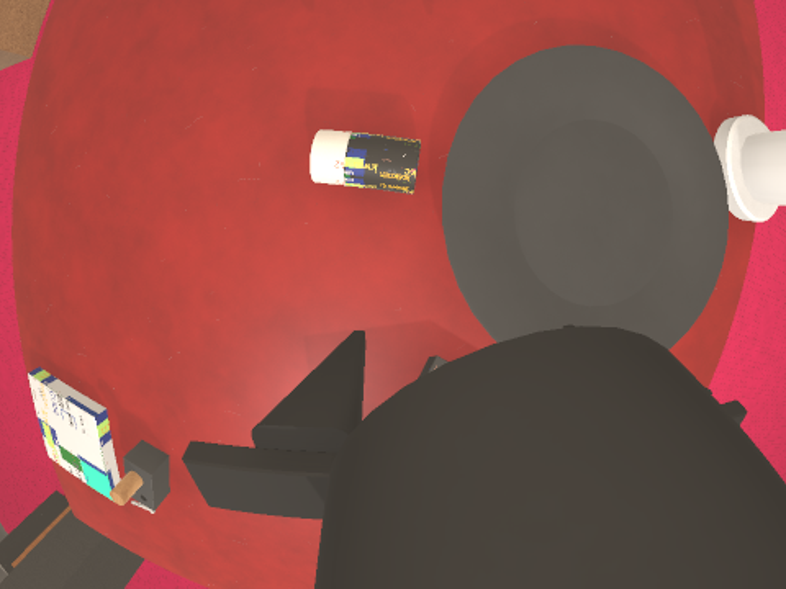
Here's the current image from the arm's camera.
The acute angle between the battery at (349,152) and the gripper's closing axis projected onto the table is 9°.
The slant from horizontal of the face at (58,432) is 0°.
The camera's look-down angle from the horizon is 76°.
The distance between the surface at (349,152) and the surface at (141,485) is 35.1 cm.
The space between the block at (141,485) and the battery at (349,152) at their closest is 30.0 cm.
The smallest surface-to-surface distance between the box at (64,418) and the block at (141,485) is 4.3 cm.
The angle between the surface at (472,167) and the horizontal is 23°.
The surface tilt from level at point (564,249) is 0°.
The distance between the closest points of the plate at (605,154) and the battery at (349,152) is 1.6 cm.
